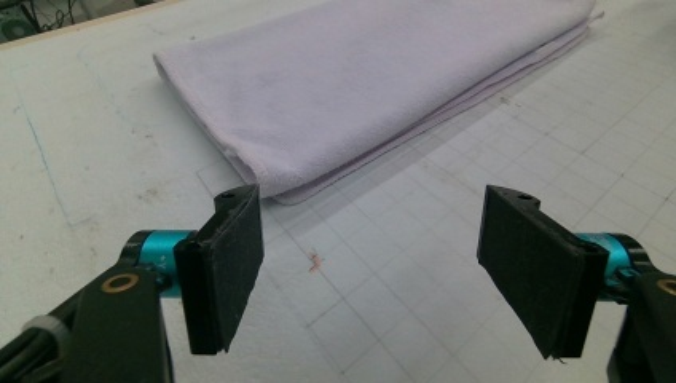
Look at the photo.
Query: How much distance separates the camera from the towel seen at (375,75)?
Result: 25.7 cm
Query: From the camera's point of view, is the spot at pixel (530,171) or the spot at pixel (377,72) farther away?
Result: the spot at pixel (377,72)
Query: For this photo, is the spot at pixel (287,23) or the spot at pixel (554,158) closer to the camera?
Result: the spot at pixel (554,158)
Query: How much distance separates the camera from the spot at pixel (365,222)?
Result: 18.6 cm
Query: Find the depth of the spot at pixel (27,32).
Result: 118.9 cm
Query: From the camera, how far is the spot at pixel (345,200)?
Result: 19.6 cm
